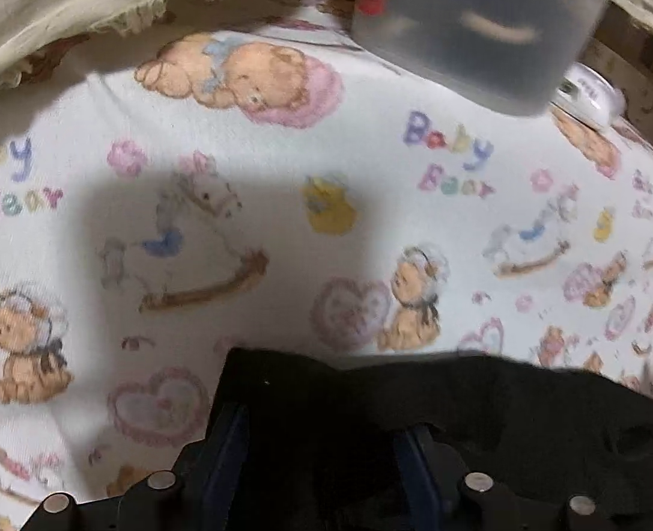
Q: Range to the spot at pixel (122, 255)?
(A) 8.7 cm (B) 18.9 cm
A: A
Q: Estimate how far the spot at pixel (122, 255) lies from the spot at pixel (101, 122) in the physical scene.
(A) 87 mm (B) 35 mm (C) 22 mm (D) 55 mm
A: B
